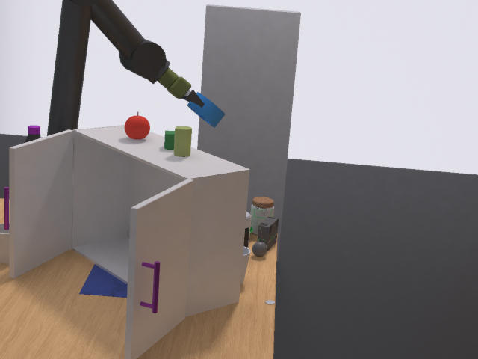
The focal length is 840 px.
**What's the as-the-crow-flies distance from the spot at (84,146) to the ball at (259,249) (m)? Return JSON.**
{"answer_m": 0.52}

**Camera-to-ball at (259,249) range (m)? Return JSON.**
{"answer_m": 2.16}

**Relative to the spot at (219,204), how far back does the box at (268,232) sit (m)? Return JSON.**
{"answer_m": 0.42}

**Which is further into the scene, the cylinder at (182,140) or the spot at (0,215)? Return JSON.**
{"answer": "spot at (0,215)"}

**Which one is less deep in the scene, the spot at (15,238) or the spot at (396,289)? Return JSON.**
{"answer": "spot at (15,238)"}

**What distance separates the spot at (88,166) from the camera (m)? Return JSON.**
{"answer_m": 2.09}

